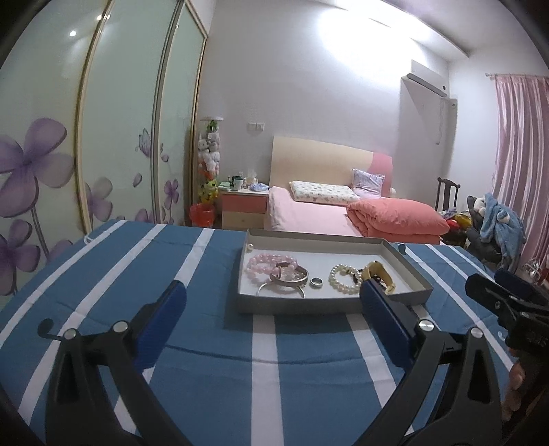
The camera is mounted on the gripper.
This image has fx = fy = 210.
Guess how far the shallow grey cardboard tray @ <329, 303> is from the lens. Measure in cm. Round it. Write numbers in words.
=> twenty-six centimetres
Of the blue-and-white striped cloth @ <144, 268> and the point at <261, 150>, which has the smaller depth?
=> the blue-and-white striped cloth @ <144, 268>
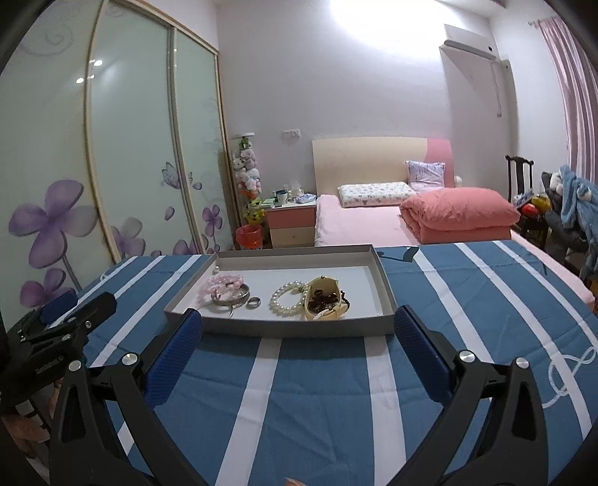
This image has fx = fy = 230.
Guess how far the point at <231, 343> is from the lens. Measure in cm. Round it. Write numbers in words.
=> twenty-eight centimetres
Of the pink bed @ <358, 224> and the point at <318, 346>, which has the smaller depth?
=> the point at <318, 346>
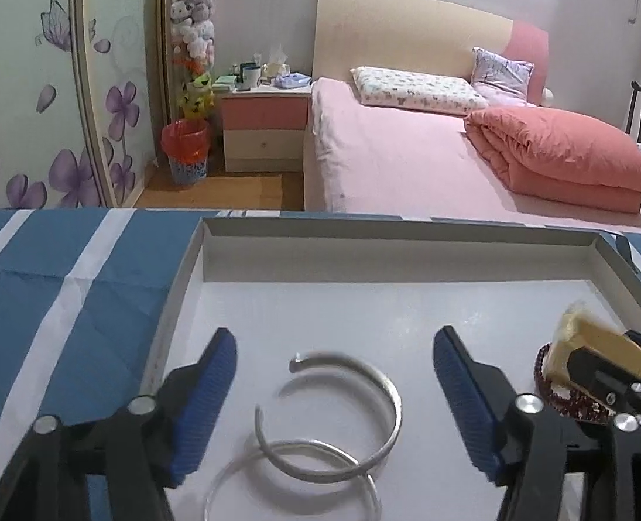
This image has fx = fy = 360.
Guess how far the pink bed @ <396, 156> is from the lens. Measure in cm. Round it. Write numbers in words.
=> one hundred fourteen centimetres
Of the white tray @ <396, 238> and the point at <365, 328>, which has the smaller depth?
=> the point at <365, 328>
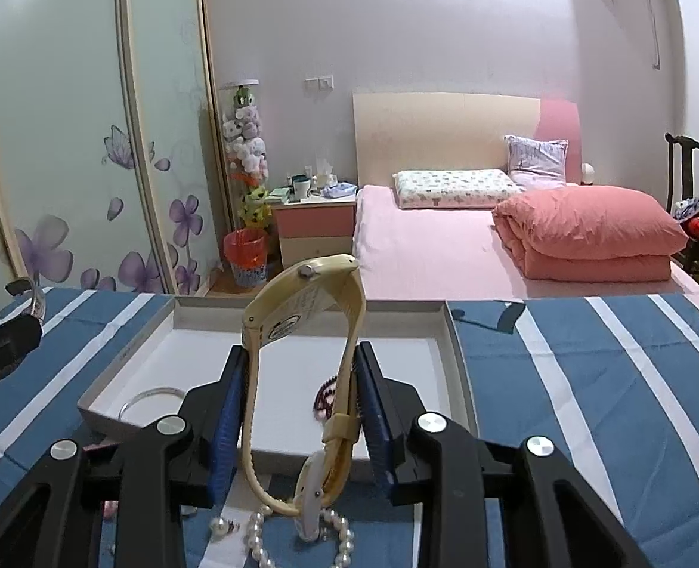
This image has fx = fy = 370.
Guess how far the point at <263, 79> is from the lens. Measure in cm. Round it. Write numbers in words.
=> one hundred ninety-nine centimetres
Of the point at <179, 102> and the point at <419, 370>, which has the smaller depth?
=> the point at <419, 370>
